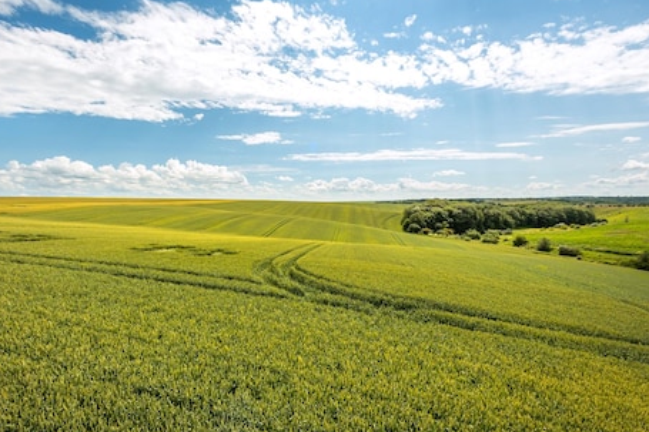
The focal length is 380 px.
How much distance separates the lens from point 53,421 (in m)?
7.38

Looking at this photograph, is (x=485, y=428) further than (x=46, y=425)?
Yes

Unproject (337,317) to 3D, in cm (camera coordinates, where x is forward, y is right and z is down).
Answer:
(1754, 50, 477)

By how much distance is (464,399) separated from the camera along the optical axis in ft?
34.4

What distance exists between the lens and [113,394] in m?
8.68

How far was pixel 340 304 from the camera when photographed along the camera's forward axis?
20.2 m

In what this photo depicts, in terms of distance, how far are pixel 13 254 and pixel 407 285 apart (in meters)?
28.0

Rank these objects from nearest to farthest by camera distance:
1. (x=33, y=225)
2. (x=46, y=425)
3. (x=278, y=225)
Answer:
(x=46, y=425) < (x=33, y=225) < (x=278, y=225)

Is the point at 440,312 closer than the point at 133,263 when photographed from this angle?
Yes

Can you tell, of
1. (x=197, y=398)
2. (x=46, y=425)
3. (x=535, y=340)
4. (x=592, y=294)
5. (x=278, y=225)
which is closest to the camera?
(x=46, y=425)

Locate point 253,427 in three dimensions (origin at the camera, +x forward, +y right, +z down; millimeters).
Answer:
(8135, -1617, 4726)

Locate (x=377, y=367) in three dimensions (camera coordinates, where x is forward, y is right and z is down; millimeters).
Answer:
(12199, 1625, 4899)

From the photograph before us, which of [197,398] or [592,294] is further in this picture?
[592,294]

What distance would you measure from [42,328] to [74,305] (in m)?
2.98

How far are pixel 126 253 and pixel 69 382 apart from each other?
21265 millimetres

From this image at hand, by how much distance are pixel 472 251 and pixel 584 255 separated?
33.7 metres

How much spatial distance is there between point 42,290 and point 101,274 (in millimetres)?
4390

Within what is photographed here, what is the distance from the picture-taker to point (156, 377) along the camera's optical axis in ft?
32.0

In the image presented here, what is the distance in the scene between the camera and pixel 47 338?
452 inches

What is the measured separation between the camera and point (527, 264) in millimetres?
43986

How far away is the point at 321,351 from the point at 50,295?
42.3 feet

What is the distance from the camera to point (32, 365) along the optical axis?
31.4 ft

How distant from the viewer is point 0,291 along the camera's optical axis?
52.5ft
